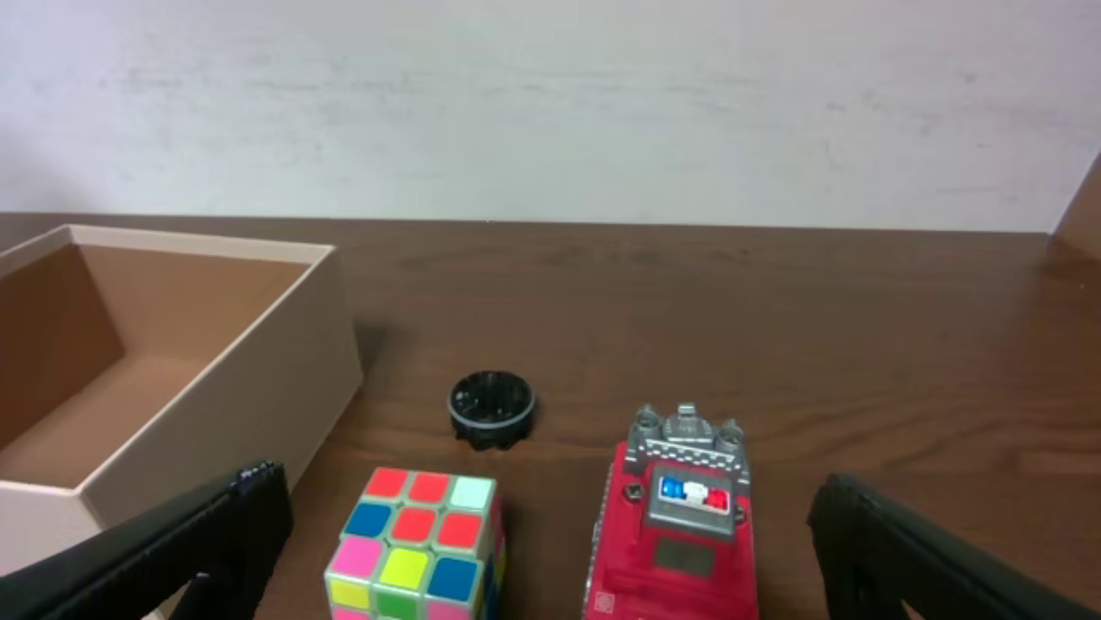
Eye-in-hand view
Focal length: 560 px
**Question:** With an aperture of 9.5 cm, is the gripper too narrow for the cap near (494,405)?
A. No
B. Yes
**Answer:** A.

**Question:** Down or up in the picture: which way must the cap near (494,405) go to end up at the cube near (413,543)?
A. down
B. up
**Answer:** A.

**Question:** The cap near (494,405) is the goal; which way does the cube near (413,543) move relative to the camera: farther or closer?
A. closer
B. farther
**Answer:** B.

